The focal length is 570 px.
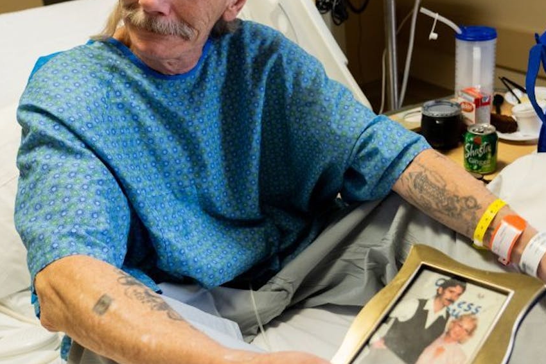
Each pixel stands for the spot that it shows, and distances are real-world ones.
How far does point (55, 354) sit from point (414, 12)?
1754 millimetres

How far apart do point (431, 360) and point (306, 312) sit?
44 centimetres

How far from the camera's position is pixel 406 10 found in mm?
3441

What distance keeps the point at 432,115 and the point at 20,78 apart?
1155 mm

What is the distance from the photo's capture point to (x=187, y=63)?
3.58 ft

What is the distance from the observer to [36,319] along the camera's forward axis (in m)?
1.35

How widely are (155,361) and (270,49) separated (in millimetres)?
673

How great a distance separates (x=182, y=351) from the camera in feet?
2.40

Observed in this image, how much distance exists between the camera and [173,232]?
41.4 inches

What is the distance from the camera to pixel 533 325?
32.4 inches

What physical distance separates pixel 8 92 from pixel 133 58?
80 cm

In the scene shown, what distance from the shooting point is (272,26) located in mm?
1967

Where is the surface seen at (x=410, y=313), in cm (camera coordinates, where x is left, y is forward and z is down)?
(-19, 80, 19)

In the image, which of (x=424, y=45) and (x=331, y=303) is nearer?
(x=331, y=303)

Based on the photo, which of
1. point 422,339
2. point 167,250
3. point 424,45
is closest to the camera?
point 422,339

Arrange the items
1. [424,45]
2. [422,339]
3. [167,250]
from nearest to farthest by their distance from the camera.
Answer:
[422,339] < [167,250] < [424,45]

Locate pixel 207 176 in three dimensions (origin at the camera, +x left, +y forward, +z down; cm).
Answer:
(12, 111, -1)

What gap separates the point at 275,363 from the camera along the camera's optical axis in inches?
26.2

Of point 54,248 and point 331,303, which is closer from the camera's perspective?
point 54,248

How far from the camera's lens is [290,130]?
1205mm

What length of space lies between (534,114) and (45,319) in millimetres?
1275

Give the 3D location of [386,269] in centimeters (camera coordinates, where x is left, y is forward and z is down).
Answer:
(-21, 108, 17)

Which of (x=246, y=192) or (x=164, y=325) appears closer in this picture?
(x=164, y=325)
